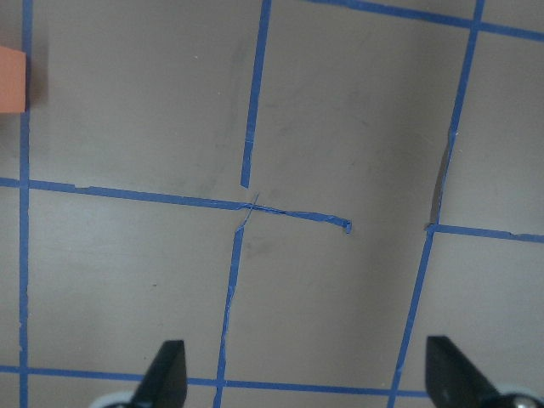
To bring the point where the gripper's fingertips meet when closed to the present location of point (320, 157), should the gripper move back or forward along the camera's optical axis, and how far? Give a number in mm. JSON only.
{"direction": "forward", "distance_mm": 301}

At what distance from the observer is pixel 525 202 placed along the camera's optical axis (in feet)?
1.625

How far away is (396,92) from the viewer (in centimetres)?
45.2

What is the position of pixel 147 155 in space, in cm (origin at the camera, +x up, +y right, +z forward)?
(5.7, -14.2, 44.5)

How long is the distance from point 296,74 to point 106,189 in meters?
0.250

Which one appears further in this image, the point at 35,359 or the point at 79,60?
the point at 35,359

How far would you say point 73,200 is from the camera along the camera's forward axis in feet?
1.474

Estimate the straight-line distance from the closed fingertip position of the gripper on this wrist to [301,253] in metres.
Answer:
0.327

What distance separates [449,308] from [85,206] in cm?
47.2

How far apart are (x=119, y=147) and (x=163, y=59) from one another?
4.24 inches

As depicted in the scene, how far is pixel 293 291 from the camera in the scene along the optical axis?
1.630 feet

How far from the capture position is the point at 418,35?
0.439m

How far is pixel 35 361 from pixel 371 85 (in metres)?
0.527

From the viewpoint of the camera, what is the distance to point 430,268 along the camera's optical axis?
1.657ft

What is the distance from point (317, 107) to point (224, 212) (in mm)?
162

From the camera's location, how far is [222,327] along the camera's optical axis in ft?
1.641

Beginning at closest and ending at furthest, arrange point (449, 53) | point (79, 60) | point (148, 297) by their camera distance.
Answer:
1. point (79, 60)
2. point (449, 53)
3. point (148, 297)

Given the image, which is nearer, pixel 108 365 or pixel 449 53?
pixel 449 53

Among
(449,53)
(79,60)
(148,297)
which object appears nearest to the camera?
(79,60)

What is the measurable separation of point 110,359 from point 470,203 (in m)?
0.491

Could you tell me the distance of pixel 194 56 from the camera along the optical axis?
16.75 inches

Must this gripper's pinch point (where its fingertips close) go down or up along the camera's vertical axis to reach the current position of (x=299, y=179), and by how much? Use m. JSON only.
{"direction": "up", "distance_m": 0.088}

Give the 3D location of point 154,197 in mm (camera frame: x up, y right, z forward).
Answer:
(9, -137, 456)

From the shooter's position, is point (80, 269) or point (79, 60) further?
point (80, 269)

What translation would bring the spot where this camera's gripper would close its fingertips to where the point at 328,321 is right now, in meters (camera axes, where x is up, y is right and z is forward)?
(-0.093, 0.059, 0.350)

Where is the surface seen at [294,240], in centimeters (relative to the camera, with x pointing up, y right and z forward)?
(-4.2, 2.6, 48.2)

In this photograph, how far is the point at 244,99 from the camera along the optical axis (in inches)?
17.32
